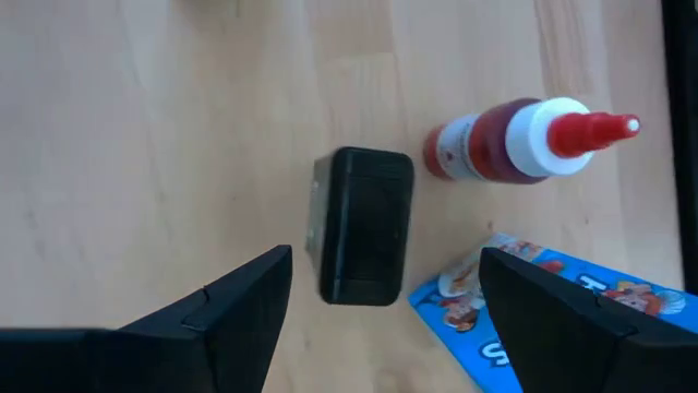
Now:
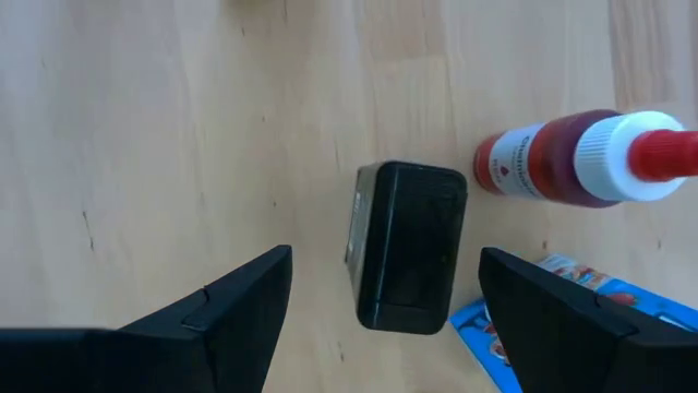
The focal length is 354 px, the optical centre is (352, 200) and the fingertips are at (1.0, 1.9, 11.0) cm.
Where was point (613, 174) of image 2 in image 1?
[537, 153]
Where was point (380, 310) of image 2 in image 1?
[340, 286]
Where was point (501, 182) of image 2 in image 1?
[447, 167]
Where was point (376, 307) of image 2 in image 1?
[336, 283]
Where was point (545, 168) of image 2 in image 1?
[484, 152]
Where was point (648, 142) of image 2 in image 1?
[561, 124]
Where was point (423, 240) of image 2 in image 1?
[377, 218]
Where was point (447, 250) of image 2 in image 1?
[398, 226]
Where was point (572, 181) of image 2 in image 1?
[505, 162]
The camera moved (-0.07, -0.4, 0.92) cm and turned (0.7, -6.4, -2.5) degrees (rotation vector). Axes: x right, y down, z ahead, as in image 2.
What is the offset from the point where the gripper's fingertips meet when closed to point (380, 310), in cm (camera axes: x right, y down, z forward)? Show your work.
Match in image 1: (340, 286)
Lens distortion: small
With the camera's turn undone = (340, 286) rotated by (-0.7, 6.4, 2.5) degrees = (376, 291)
Disparity in y = 291 - 310 = -19 px
Pixels from centre = 291 - 200 = 91 px
Depth = (focal length * move down - pixels from centre * move ahead) / disparity = (354 * (-0.4) - 91 * 0.92) / (-19) = (-141.6 - 83.72) / (-19) = -225.32 / (-19) = 11.9 cm
Right of the camera = (x - centre x) * depth / focal length = (380 - 352) * 11.9 / 354 = 0.9 cm
Down from the camera = (y - centre y) * depth / focal length = (310 - 200) * 11.9 / 354 = 3.7 cm
Offset = (right, down, depth) - fingertips = (0.9, 3.7, 11.9) - (1.0, 1.9, 11.0) = (-0.1, 1.8, 0.9) cm
If I closed now, would that point be between the fingertips? no
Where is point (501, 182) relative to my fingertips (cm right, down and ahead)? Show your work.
Match in image 1: (447, 167)
Lens distortion: small
With the camera's turn undone = (447, 167) rotated by (-0.7, 6.4, 2.5) degrees = (492, 175)
Disparity in x = 492 - 501 = -9 px, too small to triangulate
Depth by eye ~ 17.1 cm
Right of the camera = (x - centre x) * depth / focal length = (501 - 352) * 17.1 / 354 = 7.2 cm
Down from the camera = (y - centre y) * depth / focal length = (182 - 200) * 17.1 / 354 = -0.9 cm
Offset = (right, down, depth) - fingertips = (7.2, -0.9, 17.1) - (1.0, 1.9, 11.0) = (6.2, -2.8, 6.1) cm
If I closed now, would that point be between the fingertips? no
